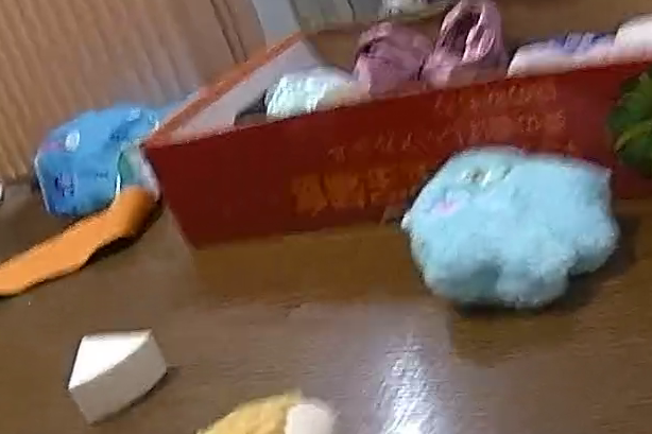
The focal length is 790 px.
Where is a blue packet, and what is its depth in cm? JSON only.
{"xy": [93, 153], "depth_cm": 58.1}
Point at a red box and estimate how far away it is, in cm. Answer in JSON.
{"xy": [452, 148], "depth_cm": 36.1}
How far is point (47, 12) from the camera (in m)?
0.642
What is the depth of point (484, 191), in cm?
31.3
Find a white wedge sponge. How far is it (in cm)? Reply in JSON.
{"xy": [119, 371], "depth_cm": 33.9}
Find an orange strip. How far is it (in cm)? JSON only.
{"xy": [30, 271], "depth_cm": 54.1}
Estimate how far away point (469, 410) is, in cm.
26.2
